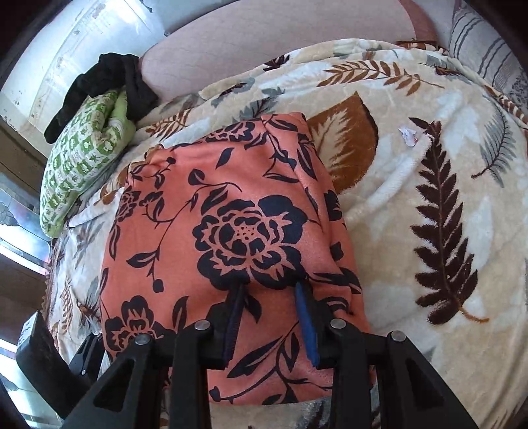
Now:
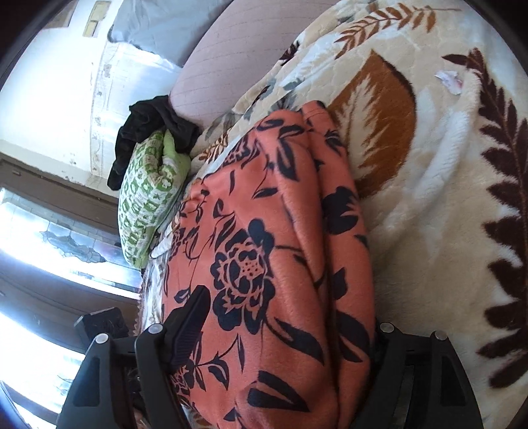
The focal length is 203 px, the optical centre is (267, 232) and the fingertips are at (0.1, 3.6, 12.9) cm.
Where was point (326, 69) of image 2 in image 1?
[313, 91]
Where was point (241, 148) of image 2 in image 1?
[241, 131]
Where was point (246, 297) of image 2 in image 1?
[245, 258]
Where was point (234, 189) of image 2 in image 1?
[226, 164]
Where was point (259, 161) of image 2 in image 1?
[265, 149]
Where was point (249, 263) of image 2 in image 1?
[246, 228]
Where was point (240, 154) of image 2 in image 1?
[236, 136]
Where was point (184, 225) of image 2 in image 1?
[139, 188]
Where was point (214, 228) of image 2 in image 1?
[195, 194]
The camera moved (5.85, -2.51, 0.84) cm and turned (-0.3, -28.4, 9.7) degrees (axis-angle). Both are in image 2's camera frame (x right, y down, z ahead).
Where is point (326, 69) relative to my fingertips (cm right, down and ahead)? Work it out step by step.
Same point in image 1: (313, 91)
Lens distortion: too large to triangulate
Depth ≈ 16.5 cm
Right of the camera ≈ 6.6 cm
Down from the camera ≈ -18.3 cm
From the fingertips = (right, down, depth) − fingertips = (6.6, -18.3, 16.5) − (0.1, 3.6, 12.9) = (6.5, -21.9, 3.6) cm
Between the fingers? no
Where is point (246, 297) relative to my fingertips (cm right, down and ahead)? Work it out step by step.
Same point in image 1: (245, 258)
Lens distortion: small
With the camera's turn undone = (245, 258) rotated by (0.3, 28.4, -9.7) degrees = (355, 253)
Parallax in x = 355 − 246 = 109 px
Pixels from centre = 355 − 267 = 88 px
Depth = (focal length × move right − pixels from centre × move ahead) / parallax = (203 × 5.85 − 88 × 0.84) / 109 = (1187.55 − 73.92) / 109 = 1113.63 / 109 = 10.2 cm
Right of the camera = (x − centre x) × depth / focal length = (246 − 267) × 10.2 / 203 = -1.1 cm
Down from the camera = (y − centre y) × depth / focal length = (297 − 232) × 10.2 / 203 = 3.3 cm
From the fingertips = (right, down, depth) − fingertips = (-1.1, 3.3, 10.2) − (0.1, 3.6, 12.9) = (-1.2, -0.3, -2.7) cm
Between the fingers? yes
